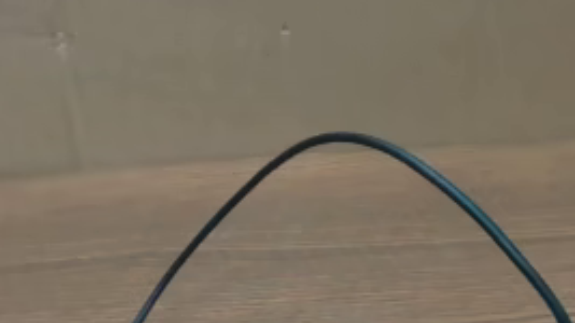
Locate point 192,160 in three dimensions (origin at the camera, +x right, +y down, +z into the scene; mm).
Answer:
(-85, -1, 629)

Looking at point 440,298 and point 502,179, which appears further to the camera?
point 502,179

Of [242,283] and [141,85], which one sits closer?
[242,283]

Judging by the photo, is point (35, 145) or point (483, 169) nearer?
point (483, 169)

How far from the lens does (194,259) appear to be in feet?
1.572

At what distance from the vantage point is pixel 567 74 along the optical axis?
0.601 meters

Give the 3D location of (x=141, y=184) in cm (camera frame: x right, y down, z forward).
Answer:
(-12.4, 1.9, 59.4)

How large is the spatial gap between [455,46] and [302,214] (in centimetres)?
20.1

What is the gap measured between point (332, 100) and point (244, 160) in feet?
0.308

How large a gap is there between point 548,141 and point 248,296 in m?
0.326

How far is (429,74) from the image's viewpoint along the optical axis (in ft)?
1.972

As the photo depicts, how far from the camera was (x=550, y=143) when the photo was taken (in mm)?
607

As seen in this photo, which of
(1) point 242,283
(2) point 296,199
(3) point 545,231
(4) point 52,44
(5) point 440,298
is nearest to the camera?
(5) point 440,298

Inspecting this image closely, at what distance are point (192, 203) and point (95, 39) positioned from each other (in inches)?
6.45

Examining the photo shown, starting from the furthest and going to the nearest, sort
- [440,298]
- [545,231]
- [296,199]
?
[296,199] > [545,231] > [440,298]

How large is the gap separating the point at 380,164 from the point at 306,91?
89 mm

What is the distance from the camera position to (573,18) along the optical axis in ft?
1.909

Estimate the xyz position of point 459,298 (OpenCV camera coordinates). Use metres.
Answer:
(0.103, 0.082, 0.416)

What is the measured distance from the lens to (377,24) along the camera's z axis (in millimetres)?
583

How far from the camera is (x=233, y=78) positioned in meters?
0.602

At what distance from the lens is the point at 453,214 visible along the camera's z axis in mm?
508

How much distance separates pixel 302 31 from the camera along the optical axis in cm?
58.6

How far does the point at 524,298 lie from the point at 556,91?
260 mm
